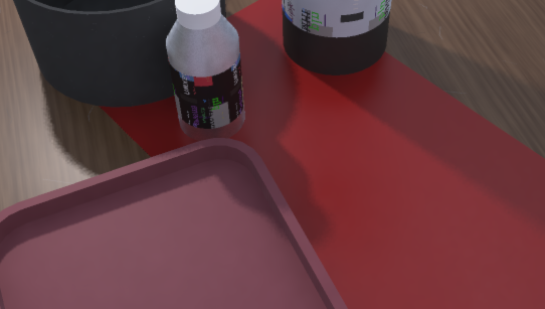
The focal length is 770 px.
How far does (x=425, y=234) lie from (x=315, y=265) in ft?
0.28

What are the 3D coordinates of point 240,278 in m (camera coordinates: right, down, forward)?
(-0.021, 0.080, 0.499)

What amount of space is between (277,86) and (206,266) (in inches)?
7.05

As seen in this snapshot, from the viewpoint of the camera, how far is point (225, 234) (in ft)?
1.72

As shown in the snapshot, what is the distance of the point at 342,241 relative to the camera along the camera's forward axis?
0.52 m

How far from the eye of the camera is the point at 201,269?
50.5cm

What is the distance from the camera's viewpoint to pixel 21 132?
0.60 m

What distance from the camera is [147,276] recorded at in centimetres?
50.2

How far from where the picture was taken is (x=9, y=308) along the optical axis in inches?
19.25

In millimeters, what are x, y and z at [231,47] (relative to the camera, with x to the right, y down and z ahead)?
(-28, -74, 531)

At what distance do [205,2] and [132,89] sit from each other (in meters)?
0.12

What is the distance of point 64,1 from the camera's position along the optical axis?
69.0 cm

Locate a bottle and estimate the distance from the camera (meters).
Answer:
[205, 66], 0.525 meters

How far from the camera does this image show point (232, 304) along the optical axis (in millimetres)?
487
